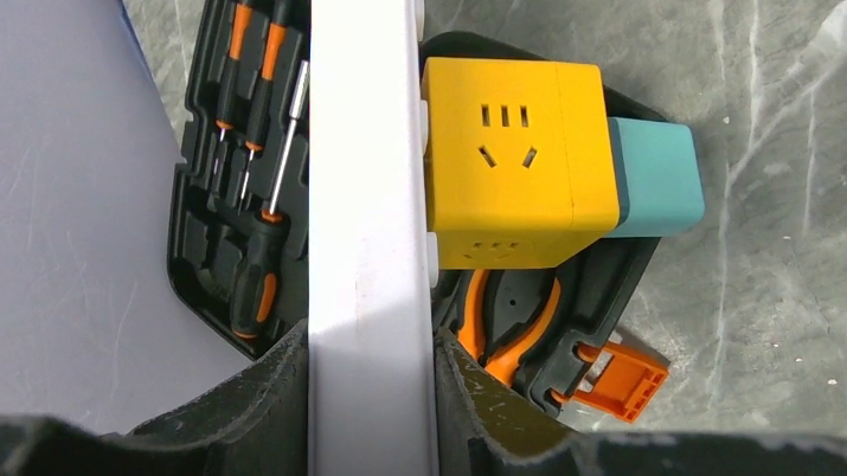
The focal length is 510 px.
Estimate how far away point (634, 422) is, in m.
0.275
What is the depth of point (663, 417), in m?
0.267
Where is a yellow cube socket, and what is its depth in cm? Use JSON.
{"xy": [523, 193], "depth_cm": 15.6}
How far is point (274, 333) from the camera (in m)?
0.374
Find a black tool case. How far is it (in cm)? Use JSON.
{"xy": [209, 223], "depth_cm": 38.1}
